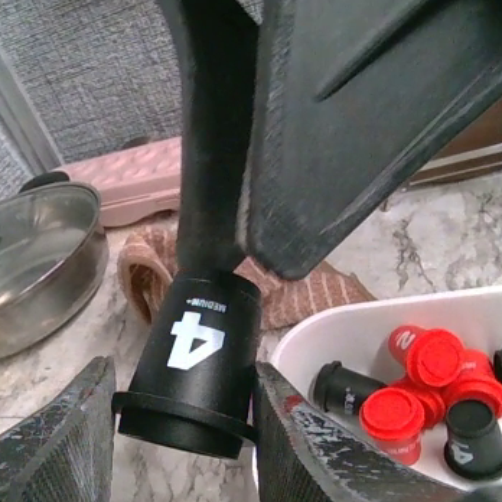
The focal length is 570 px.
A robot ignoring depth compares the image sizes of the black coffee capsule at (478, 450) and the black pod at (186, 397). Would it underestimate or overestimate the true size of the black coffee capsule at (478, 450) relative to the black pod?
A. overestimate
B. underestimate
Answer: B
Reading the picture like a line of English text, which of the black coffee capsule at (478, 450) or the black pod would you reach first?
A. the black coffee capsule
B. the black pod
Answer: B
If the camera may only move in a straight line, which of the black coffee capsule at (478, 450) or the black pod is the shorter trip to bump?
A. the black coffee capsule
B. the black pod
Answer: B
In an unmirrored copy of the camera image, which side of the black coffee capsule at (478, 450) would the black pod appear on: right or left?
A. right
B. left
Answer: B
